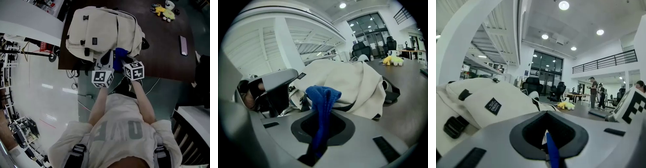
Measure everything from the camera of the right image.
Query: How far does the camera sit from pixel (578,29), in feet?
Result: 11.9
Query: Need depth of pixel (546,26) from the camera. (in feet)
Result: 13.4
Query: Please estimate how far pixel (578,29) lies from pixel (595,59). (in feet)
Result: 9.5
